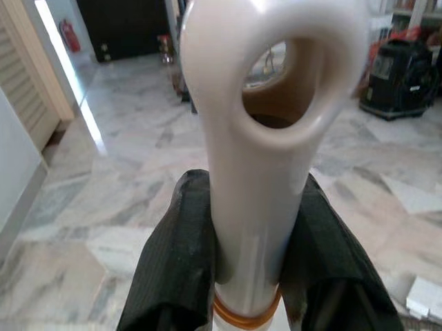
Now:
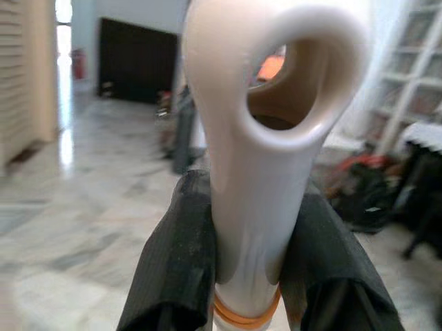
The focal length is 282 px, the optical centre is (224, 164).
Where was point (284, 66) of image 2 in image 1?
on the gripper
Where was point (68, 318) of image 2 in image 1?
hidden
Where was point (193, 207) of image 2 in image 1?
on the gripper
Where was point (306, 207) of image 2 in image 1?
on the gripper
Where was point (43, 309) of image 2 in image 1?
[119, 257]
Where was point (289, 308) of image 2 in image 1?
on the gripper
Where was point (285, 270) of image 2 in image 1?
on the gripper
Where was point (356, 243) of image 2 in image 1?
on the gripper
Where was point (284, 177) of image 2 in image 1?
moved
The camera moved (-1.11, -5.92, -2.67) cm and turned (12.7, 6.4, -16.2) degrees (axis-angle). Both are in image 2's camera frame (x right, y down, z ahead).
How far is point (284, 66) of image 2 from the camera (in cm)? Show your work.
In image 1: it moves with the camera, so can't triangulate
Depth by eye ≈ 6.6 cm
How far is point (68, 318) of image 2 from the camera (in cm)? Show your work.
In image 1: hidden, so can't triangulate
Depth by eye ≈ 91.7 cm
